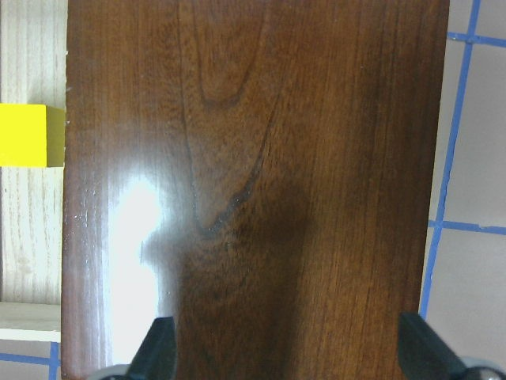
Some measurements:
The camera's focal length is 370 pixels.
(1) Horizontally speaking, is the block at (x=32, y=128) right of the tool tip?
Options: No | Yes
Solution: No
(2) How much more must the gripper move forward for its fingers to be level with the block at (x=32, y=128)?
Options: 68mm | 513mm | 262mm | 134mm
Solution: 134mm
